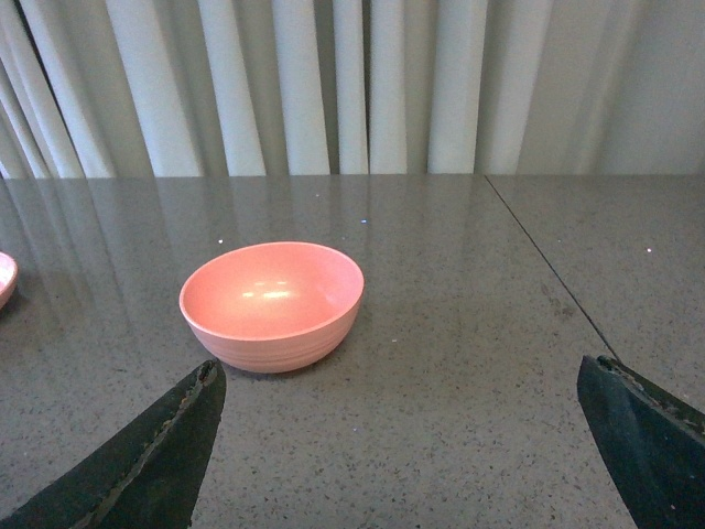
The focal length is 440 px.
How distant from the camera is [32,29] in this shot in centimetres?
61.5

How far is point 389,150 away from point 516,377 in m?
0.472

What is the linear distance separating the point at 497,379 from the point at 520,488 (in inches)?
3.41

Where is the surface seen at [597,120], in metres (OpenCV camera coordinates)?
(0.392, -0.239, 0.697)

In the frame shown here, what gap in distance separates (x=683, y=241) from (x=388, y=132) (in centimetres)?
41.8

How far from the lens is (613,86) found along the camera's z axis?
67.0 cm

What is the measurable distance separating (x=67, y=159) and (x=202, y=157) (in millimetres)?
225

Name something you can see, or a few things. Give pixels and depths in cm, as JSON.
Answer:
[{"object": "bowl", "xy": [273, 303], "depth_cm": 40.1}]

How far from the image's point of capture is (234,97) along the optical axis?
0.655 metres

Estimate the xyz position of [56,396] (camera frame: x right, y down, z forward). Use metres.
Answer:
(-0.213, 0.091, 0.313)

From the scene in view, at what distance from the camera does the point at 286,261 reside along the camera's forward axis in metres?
0.402

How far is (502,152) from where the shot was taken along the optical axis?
718 mm

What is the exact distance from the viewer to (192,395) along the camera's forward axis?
0.084m

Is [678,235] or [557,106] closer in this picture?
[678,235]

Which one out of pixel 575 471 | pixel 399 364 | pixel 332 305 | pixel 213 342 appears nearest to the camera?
pixel 575 471

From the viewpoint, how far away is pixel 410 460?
26.4cm

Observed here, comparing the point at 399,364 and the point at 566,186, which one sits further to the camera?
the point at 566,186

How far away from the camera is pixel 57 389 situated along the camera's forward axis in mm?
318
